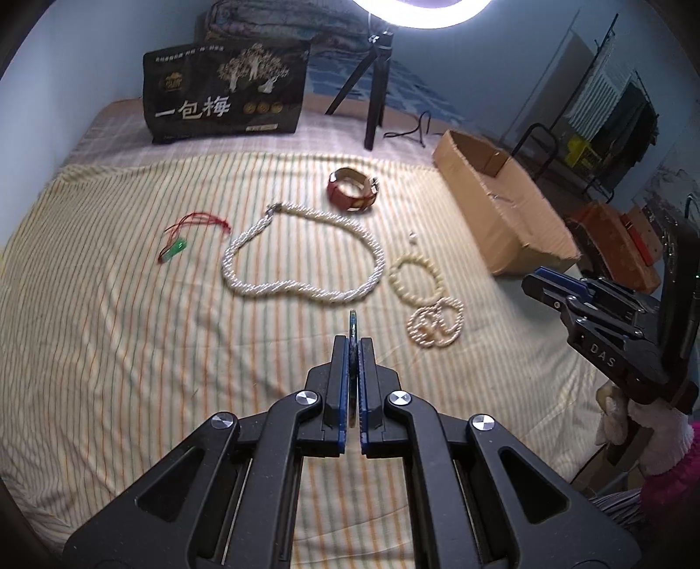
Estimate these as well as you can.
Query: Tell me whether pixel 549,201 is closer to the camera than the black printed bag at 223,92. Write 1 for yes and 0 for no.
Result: 0
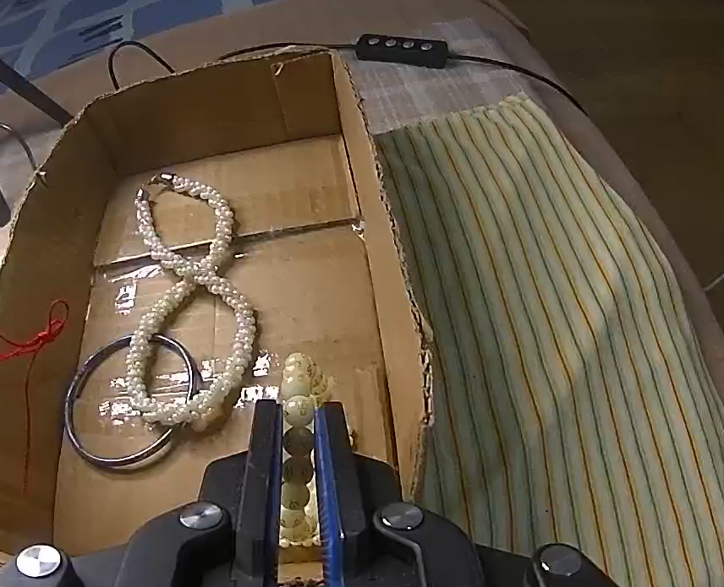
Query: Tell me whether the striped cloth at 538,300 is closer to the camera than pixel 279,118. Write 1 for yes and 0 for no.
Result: 1
